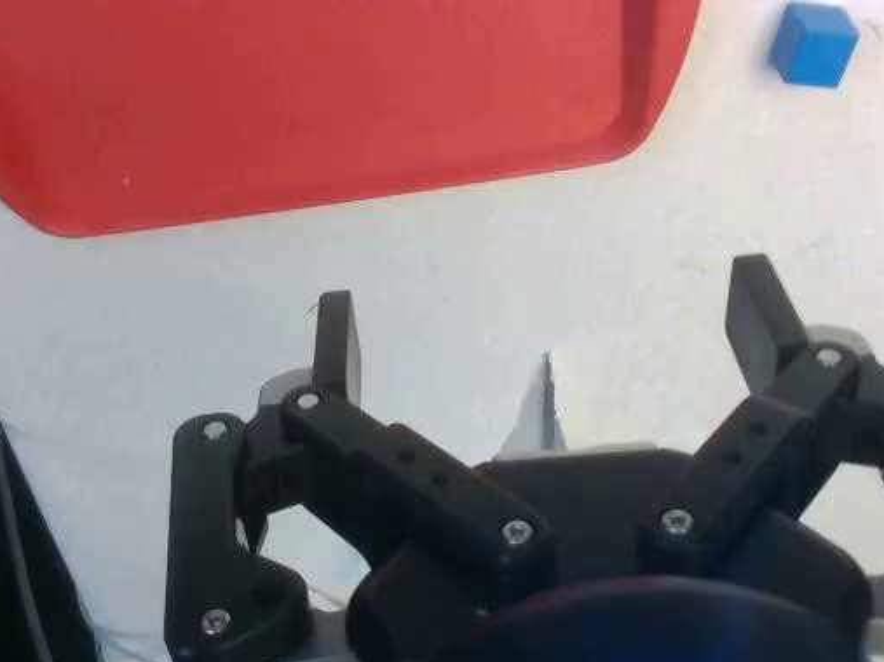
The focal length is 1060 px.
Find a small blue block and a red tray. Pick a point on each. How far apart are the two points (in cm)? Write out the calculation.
Small blue block: pixel (816, 42), depth ≈ 51.8 cm
Red tray: pixel (300, 87), depth ≈ 56.0 cm
Gap in the image plane ≈ 25.4 cm
Depth gap = 56.0 − 51.8 = 4.2 cm
Total distance = √(gap in the image plane² + depth gap²) = √(25.4² + 4.2²) = 25.7 cm
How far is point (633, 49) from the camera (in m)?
0.535
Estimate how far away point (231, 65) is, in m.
0.552
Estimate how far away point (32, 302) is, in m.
0.666
